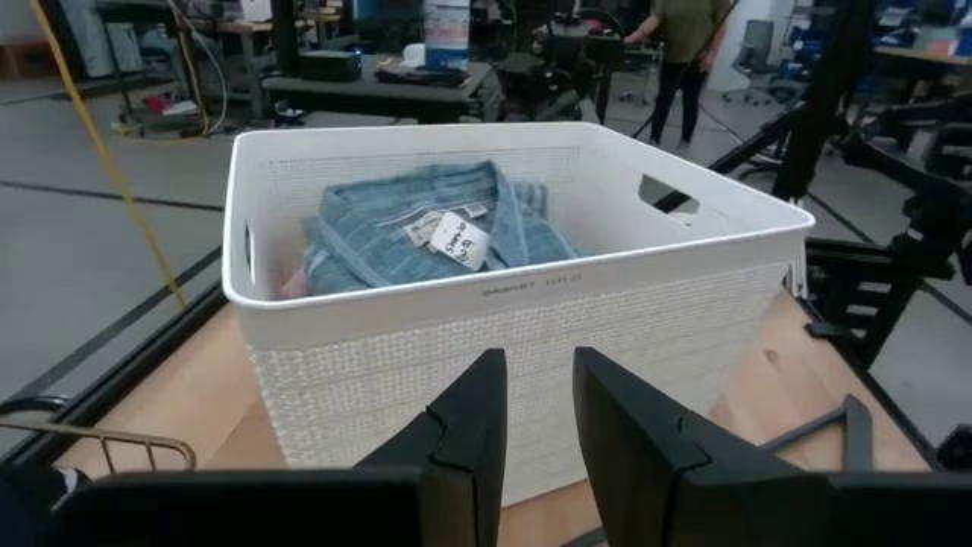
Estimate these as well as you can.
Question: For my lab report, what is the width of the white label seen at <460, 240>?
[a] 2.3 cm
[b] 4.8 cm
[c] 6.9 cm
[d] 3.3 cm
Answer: d

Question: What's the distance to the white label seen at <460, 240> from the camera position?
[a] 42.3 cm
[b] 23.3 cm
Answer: a

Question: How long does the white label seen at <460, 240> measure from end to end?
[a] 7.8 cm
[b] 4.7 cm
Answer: b

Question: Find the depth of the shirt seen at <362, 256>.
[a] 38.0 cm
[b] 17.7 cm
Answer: a

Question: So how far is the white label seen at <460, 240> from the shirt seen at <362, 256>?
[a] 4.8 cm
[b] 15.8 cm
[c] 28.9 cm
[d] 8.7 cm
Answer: d

